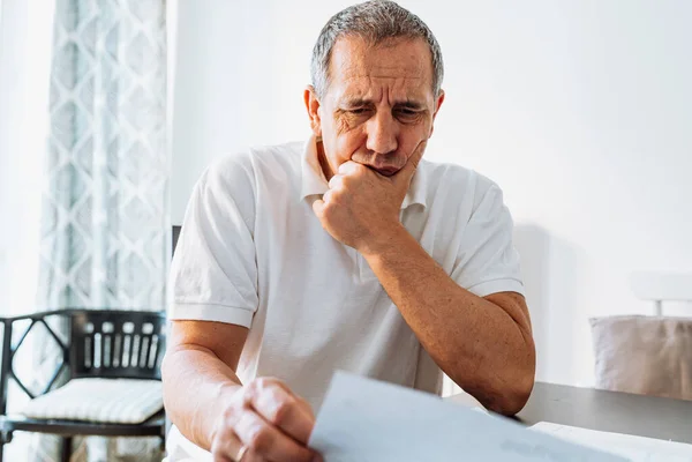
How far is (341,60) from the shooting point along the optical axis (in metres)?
1.06

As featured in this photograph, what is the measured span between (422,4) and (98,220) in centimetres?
146

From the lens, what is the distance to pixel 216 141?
9.80 ft

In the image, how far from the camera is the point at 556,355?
2.13 metres

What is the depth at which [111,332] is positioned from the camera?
2506 millimetres

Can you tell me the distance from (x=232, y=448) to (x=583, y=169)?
1.79 m

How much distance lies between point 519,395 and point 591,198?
4.06 ft

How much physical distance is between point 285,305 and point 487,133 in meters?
1.36

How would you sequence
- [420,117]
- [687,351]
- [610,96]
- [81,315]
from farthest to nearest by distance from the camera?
[81,315]
[610,96]
[687,351]
[420,117]

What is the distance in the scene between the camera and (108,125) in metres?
2.70

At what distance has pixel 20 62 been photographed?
254cm

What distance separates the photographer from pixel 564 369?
212 centimetres

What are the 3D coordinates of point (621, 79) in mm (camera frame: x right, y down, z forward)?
(819, -451, 2045)

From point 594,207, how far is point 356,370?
1.23m

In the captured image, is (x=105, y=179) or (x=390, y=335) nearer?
(x=390, y=335)

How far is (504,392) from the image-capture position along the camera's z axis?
3.23 feet

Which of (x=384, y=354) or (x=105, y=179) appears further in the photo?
(x=105, y=179)

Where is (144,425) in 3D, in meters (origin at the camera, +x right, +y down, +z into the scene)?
(-0.60, 0.58, 2.06)

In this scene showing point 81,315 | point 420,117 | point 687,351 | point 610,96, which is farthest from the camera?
point 81,315

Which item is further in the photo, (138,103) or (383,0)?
(138,103)

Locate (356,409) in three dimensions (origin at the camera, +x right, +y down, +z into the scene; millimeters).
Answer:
(7, 114, 440)

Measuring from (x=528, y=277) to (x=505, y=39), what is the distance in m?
0.78

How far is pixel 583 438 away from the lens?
82 cm
